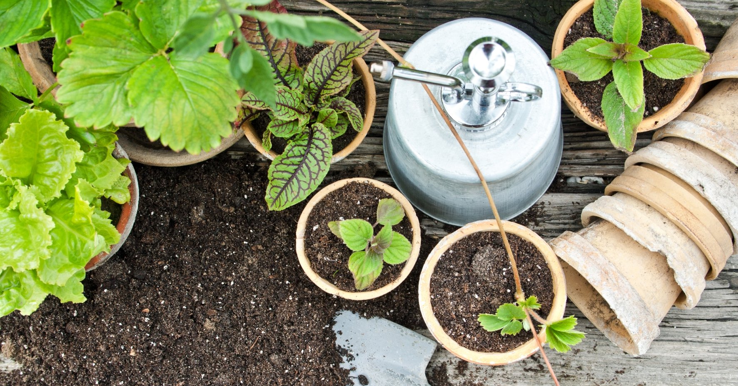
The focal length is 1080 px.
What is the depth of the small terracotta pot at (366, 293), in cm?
75.9
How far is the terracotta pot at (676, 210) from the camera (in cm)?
72.4
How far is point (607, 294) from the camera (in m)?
0.736
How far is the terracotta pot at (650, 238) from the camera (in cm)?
72.9
